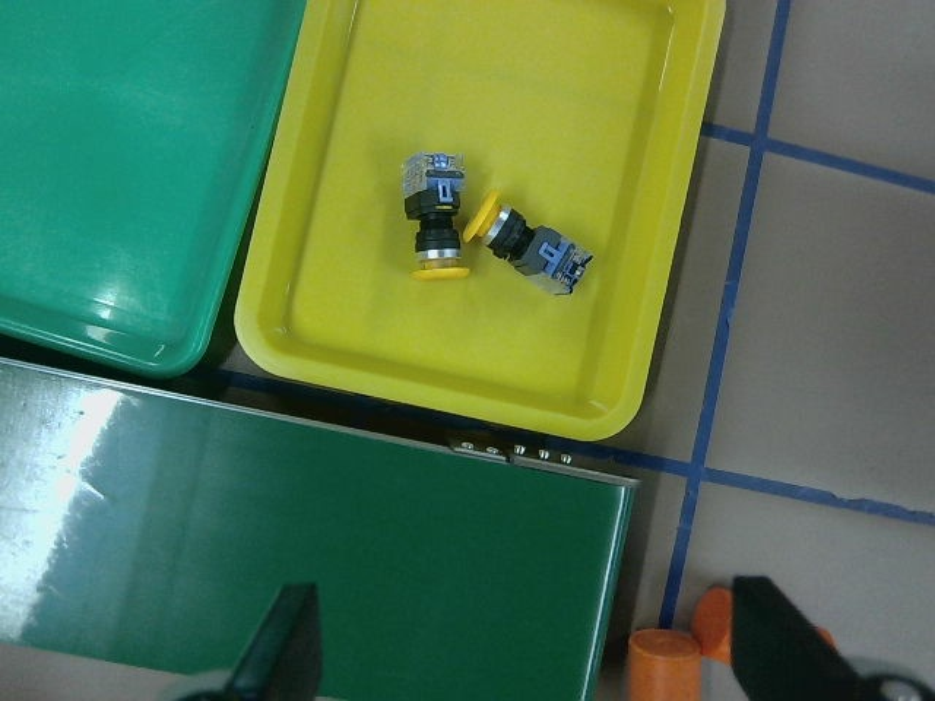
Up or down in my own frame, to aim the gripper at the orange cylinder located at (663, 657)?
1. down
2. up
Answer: 1.
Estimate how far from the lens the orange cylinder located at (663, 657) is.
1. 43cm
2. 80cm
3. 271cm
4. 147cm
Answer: 1.
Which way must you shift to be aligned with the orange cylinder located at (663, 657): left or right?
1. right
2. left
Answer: 1.
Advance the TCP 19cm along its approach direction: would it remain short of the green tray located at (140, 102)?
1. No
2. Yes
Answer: 2.
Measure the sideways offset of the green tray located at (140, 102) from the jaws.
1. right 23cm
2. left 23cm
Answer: 2.
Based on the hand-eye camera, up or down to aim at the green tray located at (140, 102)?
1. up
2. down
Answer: 1.
